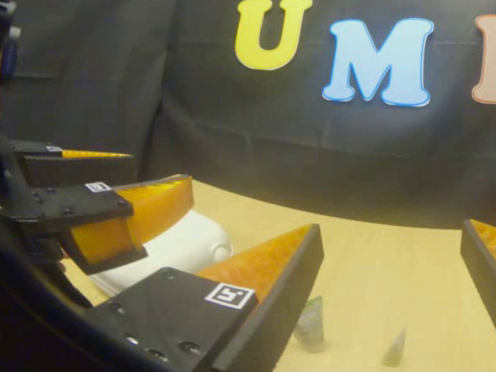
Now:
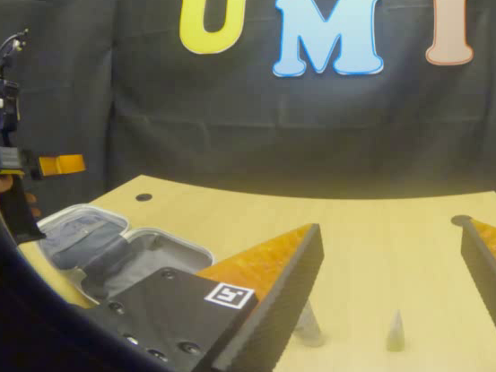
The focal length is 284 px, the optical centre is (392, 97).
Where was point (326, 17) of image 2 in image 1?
[378, 47]
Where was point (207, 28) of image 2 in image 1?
[262, 45]
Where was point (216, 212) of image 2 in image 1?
[247, 221]
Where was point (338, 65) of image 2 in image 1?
[386, 95]
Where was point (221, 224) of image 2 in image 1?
[251, 232]
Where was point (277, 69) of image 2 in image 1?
[326, 93]
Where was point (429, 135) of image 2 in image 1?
[466, 170]
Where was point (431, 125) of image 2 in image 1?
[470, 160]
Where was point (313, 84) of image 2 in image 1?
[360, 111]
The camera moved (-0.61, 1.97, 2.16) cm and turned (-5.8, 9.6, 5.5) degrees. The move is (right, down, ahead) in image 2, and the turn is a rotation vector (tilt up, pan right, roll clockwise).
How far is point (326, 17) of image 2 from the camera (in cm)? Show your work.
In image 1: (378, 47)
Lens distortion: too large to triangulate
Depth by eye ≈ 76.7 cm
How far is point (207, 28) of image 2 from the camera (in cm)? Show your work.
In image 1: (262, 45)
Lens distortion: too large to triangulate
Depth by eye ≈ 75.9 cm
